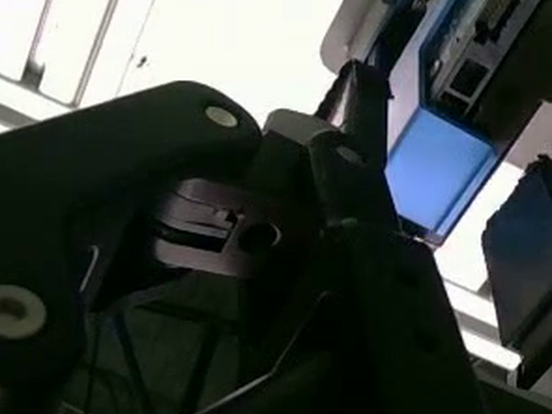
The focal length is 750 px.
**Check which of the spot at (300, 236) and the spot at (524, 115) is farther from the camera.**
the spot at (524, 115)

**What's the depth to the spot at (120, 55) in millimeters? A rough figure will do.**
341 mm

**What is the true 3D distance from the spot at (446, 409) to the spot at (281, 167) in millimeters? A rough figure will do.**
49 mm

**Depth ordering question: the spot at (281, 167) in front of the spot at (446, 409) relative to the camera? Yes or no?**
no

**How much farther than the spot at (40, 169) is the spot at (539, 369) from the camera in millimeters? A rough figure will do.**
31 mm

